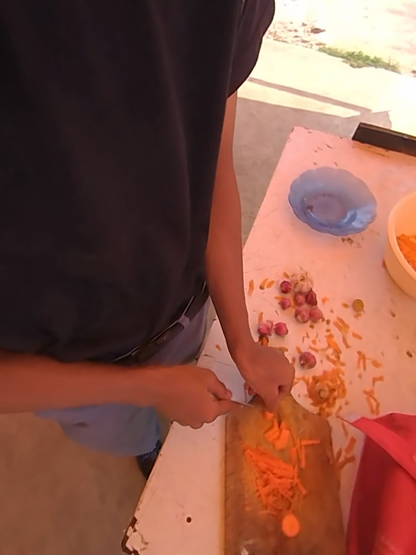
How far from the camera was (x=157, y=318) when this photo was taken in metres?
0.34

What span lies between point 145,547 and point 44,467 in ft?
2.98

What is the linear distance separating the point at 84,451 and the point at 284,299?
39.08 inches

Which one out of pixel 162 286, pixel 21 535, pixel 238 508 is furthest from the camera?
pixel 21 535

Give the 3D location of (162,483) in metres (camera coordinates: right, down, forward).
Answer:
(-0.069, 0.306, 0.482)

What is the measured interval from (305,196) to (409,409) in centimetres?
46.0

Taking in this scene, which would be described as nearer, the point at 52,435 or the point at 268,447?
the point at 268,447

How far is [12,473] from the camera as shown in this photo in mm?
1140

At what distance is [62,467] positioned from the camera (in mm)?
1137

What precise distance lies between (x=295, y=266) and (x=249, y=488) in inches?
15.55

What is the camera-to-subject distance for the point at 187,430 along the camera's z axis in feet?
1.68

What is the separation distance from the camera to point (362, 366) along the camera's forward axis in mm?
570

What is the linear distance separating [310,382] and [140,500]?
1.051 ft

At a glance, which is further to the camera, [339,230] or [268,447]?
[339,230]

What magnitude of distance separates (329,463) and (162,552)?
0.881 ft

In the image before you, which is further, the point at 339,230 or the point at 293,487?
the point at 339,230

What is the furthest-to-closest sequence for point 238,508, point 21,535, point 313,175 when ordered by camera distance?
point 21,535, point 313,175, point 238,508

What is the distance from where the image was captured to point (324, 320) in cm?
60.2

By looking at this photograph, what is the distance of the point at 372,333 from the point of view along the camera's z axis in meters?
0.60

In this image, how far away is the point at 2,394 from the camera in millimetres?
288

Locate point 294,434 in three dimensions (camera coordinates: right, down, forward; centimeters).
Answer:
(13.5, 24.3, 50.3)

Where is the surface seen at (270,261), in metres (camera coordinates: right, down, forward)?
(0.129, -0.034, 0.659)

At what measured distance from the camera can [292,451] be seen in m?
0.49
